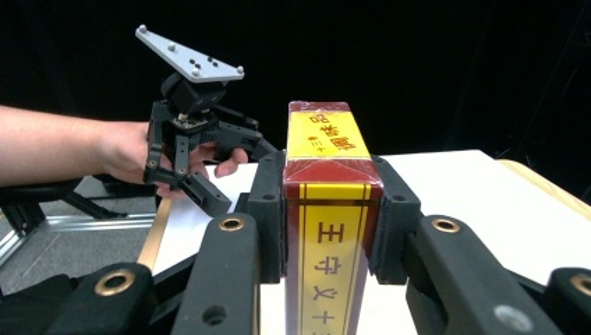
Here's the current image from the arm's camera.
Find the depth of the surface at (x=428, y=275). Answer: 67mm.
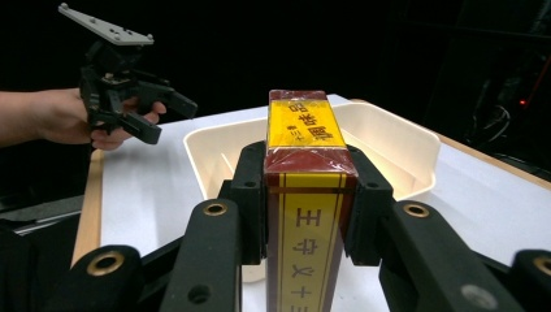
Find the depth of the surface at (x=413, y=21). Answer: 1227mm.
